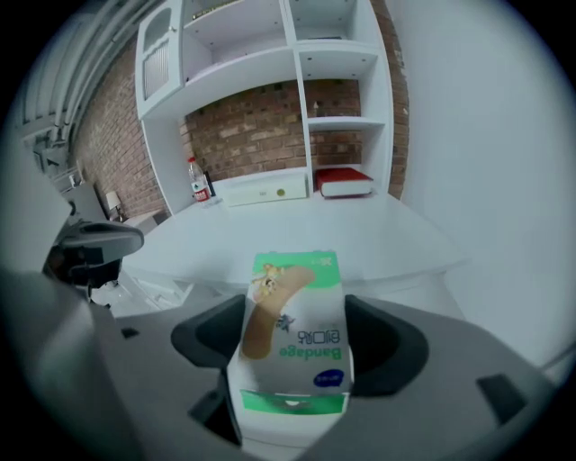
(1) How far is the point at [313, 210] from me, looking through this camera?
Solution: It's about 394 mm away.
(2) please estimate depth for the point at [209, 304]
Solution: The point at [209, 304] sits about 62 mm away.
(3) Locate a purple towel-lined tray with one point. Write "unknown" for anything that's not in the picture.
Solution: unknown
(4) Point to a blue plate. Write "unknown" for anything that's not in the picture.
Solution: unknown
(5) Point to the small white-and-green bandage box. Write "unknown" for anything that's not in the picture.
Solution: [292, 324]
